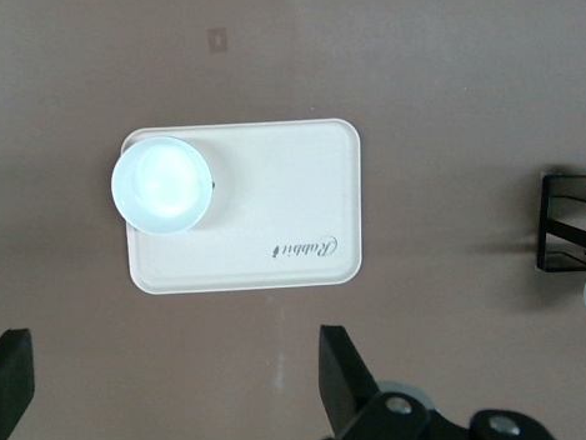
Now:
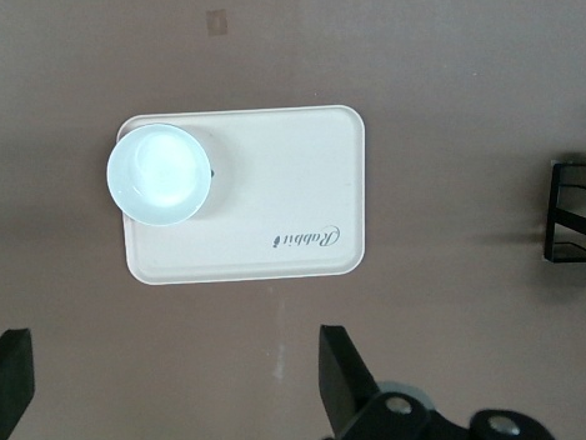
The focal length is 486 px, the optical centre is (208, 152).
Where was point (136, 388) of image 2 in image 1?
[138, 397]
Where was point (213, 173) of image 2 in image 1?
[213, 184]
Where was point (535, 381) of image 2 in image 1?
[531, 391]
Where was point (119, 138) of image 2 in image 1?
[123, 150]
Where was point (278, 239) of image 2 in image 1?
[277, 249]
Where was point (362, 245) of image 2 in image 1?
[359, 255]
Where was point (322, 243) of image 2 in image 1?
[320, 253]
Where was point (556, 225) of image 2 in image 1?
[548, 235]
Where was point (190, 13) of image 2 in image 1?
[192, 31]
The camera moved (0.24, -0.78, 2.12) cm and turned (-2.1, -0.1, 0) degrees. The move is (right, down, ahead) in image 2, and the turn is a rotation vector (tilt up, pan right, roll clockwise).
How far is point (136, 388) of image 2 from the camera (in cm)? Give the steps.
Same point in image 1: (138, 397)
Lens distortion: small
With the camera's turn undone = (138, 397) rotated by (2.1, 0.1, 0) degrees = (140, 375)
Parallax in y = 375 − 388 = -13 px
Pixels from centre = 375 − 152 = 223 px
Depth = (focal length × move down − pixels from centre × move ahead) / parallax = (486 × (-0.78) − 223 × 2.12) / (-13) = (-379.08 − 472.76) / (-13) = -851.84 / (-13) = 65.5 cm
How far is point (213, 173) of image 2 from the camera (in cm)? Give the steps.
Same point in image 1: (213, 184)
Lens distortion: small
With the camera's turn undone = (213, 184) rotated by (2.1, 0.1, 0) degrees = (214, 166)
Parallax in y = 166 − 173 = -7 px, too small to triangulate
Depth ≈ 61.2 cm
